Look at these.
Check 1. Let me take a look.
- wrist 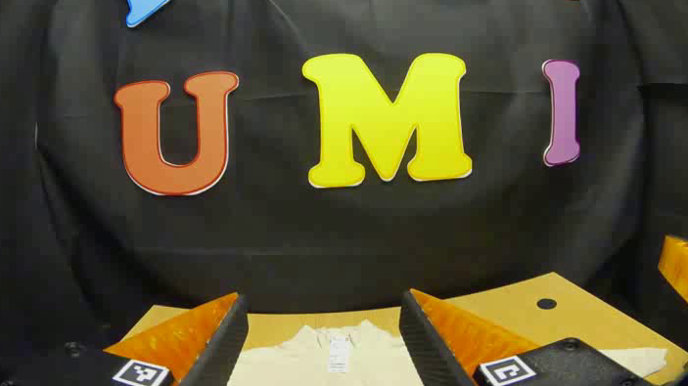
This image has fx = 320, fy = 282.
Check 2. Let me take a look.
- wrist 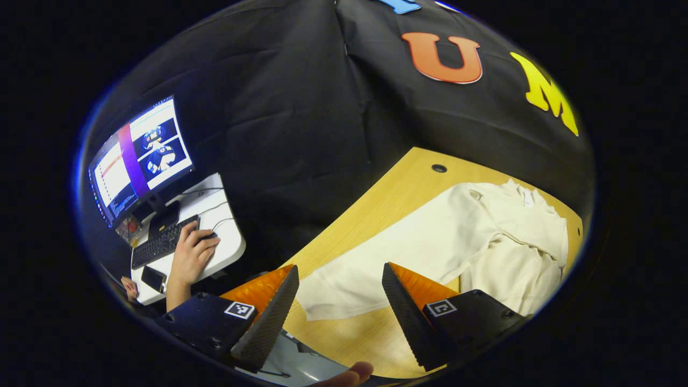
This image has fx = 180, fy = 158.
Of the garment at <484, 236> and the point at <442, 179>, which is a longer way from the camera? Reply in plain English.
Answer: The point at <442, 179>, I'd say.
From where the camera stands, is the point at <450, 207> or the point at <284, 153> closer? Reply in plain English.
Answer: The point at <450, 207> is nearer.
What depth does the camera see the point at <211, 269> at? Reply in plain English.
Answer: 0.238 m.
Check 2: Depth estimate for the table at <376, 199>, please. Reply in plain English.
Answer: Roughly 0.402 m from the viewpoint.
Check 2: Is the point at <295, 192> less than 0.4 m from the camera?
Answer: No.
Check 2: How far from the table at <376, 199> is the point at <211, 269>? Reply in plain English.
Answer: Roughly 0.409 m in a straight line.
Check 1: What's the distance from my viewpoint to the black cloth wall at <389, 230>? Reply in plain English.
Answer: Close to 0.643 m.
